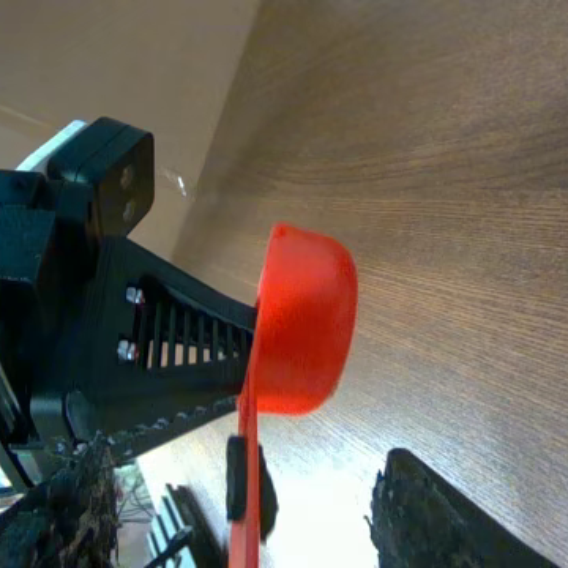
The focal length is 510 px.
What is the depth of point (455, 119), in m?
0.327
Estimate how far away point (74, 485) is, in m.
0.075
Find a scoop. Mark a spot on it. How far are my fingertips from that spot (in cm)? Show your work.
Where the fingertips would meet: at (251, 470), depth ≈ 9.5 cm
Scoop: at (308, 291), depth ≈ 14.4 cm
Ahead = object depth − fingertip depth = 14.4 − 9.5 = 4.9 cm
Right of the fingertips ≈ 1.6 cm
Down from the fingertips ≈ -3.2 cm
Straight-line distance = √(ahead² + right² + down²) = √(4.9² + 1.6² + (-3.2)²) = 6.1 cm
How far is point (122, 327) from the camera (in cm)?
15.4
